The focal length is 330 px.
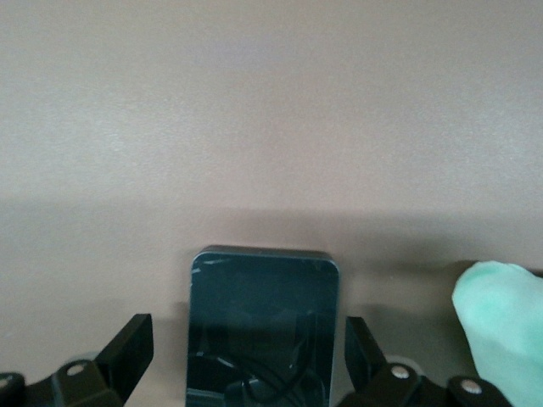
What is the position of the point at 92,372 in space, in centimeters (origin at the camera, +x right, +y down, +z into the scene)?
(-5.9, 5.4, 10.5)

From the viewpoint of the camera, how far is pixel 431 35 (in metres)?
0.166

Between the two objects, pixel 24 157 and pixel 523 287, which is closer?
pixel 523 287

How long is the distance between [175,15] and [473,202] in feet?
0.593

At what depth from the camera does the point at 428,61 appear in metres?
0.167

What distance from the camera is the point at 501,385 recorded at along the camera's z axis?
132 mm

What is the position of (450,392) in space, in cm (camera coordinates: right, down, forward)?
(5.3, 5.6, 9.7)

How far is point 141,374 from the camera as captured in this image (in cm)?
13.7

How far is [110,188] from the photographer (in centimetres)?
16.9

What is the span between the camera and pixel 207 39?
165 millimetres

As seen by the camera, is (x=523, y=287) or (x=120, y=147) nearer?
(x=523, y=287)

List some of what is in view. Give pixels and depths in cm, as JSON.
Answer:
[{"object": "phone", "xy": [263, 326], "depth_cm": 16.0}]

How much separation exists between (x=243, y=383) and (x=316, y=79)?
0.157m

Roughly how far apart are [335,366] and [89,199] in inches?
6.18

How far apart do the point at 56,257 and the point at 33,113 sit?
0.247 ft

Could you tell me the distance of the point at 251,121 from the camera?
0.168 metres

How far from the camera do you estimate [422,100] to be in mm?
168

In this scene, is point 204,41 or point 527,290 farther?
point 204,41
